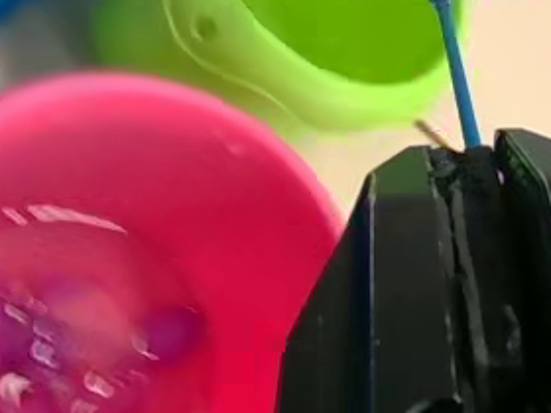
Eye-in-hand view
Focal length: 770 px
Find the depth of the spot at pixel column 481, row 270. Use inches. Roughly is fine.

Approximately 3 in

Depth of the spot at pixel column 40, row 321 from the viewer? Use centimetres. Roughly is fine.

Approximately 23 cm

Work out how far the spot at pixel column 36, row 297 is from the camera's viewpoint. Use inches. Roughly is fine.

Approximately 9 in

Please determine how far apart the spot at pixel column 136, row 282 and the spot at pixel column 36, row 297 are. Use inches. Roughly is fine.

Approximately 1 in

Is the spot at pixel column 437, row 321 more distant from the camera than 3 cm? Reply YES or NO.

YES

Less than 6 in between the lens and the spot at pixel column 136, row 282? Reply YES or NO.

NO

